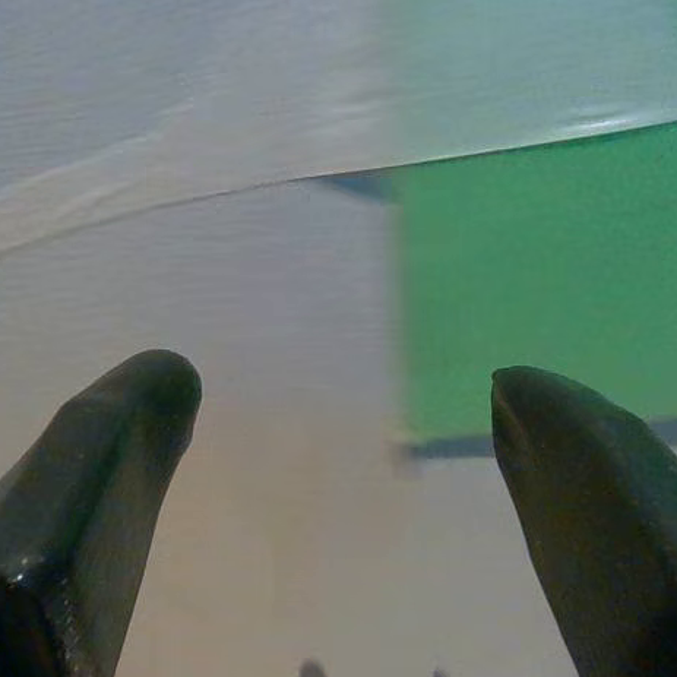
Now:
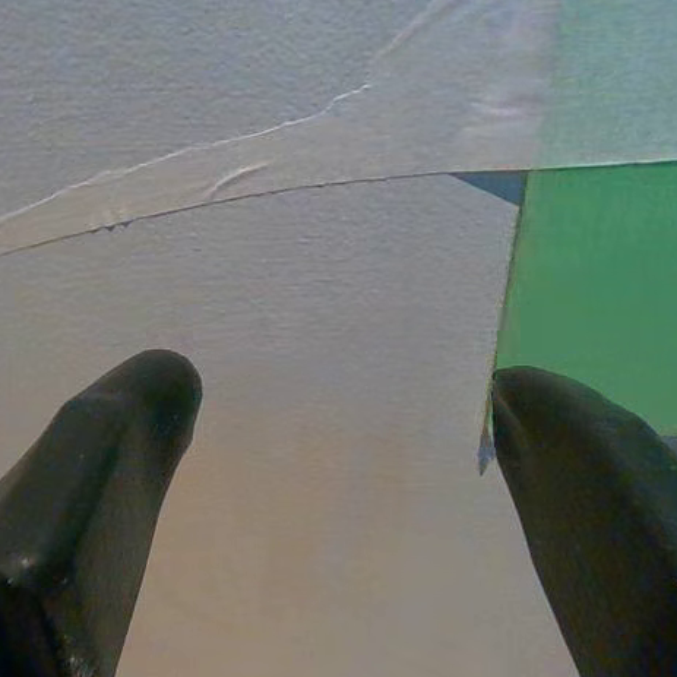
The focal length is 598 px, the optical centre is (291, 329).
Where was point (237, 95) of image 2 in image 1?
[76, 120]
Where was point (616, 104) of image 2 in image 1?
[469, 90]
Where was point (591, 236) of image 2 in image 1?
[473, 228]
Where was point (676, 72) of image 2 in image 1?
[526, 51]
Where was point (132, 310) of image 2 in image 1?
[27, 340]
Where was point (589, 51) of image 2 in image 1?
[429, 38]
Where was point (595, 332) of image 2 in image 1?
[499, 326]
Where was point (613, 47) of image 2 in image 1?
[452, 31]
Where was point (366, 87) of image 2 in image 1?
[203, 98]
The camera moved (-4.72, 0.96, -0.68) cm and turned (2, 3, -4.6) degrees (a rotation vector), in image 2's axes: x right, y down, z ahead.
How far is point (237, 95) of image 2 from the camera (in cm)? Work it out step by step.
Match in image 1: (76, 120)
Lens distortion: small
Without the rotation = (76, 120) rotated by (-2, -3, 4.6) degrees = (60, 121)
Parallax in x = 60 - 237 = -177 px
Pixels from centre = 60 - 291 = -231 px
Depth = (focal length * move right - pixels from centre * move ahead) / parallax = (598 * (-4.72) - (-231) * (-0.68)) / (-177) = (-2822.56 - 157.08) / (-177) = -2979.64 / (-177) = 16.8 cm
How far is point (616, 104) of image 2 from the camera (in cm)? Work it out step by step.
Match in image 1: (469, 90)
Lens distortion: small
Without the rotation = (469, 90) rotated by (-2, -3, 4.6) degrees = (451, 130)
Parallax in x = 451 - 616 = -165 px
Pixels from centre = 451 - 291 = 160 px
Depth = (focal length * move right - pixels from centre * move ahead) / parallax = (598 * (-4.72) - 160 * (-0.68)) / (-165) = (-2822.56 - (-108.8)) / (-165) = -2713.76 / (-165) = 16.4 cm
